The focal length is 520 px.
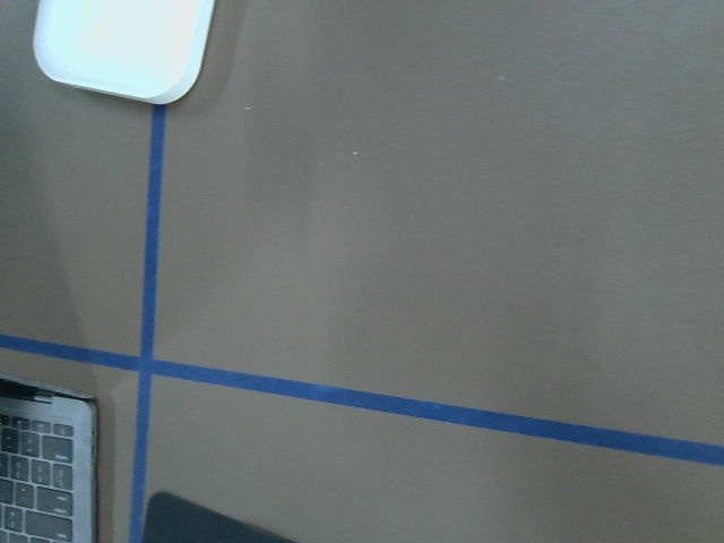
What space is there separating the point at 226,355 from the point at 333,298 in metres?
0.080

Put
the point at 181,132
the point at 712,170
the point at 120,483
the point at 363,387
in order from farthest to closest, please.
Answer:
the point at 120,483
the point at 181,132
the point at 363,387
the point at 712,170

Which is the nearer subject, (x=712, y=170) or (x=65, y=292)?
(x=712, y=170)

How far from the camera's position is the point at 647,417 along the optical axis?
0.263 meters

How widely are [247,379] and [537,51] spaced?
249 mm

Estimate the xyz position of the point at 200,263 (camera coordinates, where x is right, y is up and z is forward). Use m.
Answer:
(-0.102, 0.004, 0.330)

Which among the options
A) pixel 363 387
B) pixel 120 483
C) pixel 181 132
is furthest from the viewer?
pixel 120 483

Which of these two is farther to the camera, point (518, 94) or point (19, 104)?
point (19, 104)

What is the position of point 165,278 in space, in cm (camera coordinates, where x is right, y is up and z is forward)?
(-12.7, -0.6, 33.7)

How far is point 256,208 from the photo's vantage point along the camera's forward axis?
0.317m

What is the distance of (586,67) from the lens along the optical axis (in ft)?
0.866

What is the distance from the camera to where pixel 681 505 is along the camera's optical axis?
0.260m

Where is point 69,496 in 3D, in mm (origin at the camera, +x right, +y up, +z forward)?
(-199, -154, 353)

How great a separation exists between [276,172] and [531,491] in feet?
0.754

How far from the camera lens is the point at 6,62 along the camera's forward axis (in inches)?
14.39

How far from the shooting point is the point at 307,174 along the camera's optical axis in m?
0.308

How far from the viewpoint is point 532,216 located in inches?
10.80

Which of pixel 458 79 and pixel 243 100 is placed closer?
pixel 458 79

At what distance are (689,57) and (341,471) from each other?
286mm

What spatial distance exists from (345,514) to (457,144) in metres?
0.223

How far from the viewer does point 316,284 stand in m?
0.309

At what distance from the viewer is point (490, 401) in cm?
28.4

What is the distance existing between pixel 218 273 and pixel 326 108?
0.120m
